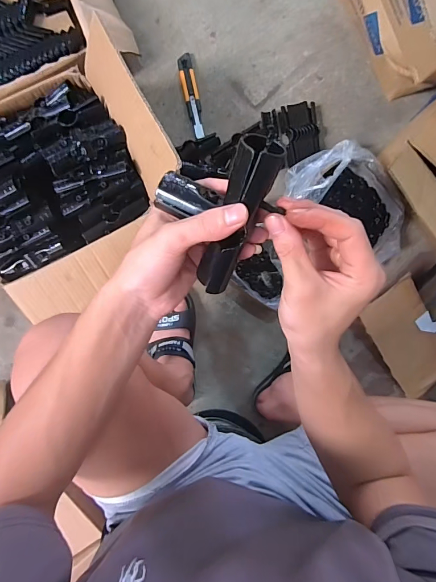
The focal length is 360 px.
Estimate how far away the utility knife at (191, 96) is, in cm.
79.0
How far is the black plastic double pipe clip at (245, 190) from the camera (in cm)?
27.6
